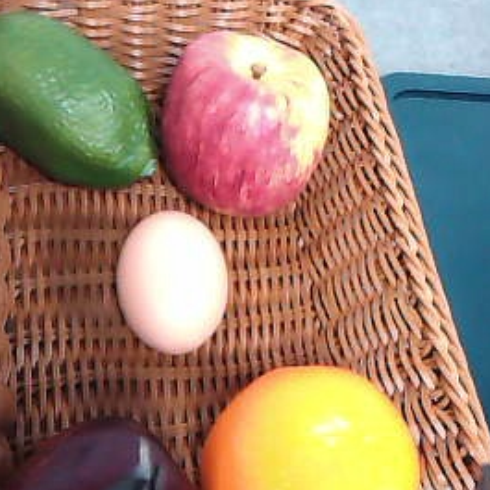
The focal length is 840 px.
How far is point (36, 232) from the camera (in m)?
0.350
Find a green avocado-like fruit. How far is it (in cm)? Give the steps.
Pixel: (52, 95)
Edges: (23, 157), (103, 50)
Apparent size = √((103 − 23)² + (157 − 50)²) = 134 px
Physical size ≈ 5.4 cm
Distance from the camera = focal length × physical size / apparent size = 840 × 5.4 / 134 = 33.9 cm
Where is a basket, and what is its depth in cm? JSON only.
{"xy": [15, 348], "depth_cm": 32.6}
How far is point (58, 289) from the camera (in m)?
0.344
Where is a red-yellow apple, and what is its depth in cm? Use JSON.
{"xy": [245, 113], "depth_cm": 32.8}
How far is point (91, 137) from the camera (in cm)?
33.2
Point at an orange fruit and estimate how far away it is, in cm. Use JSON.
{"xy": [311, 459], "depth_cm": 27.6}
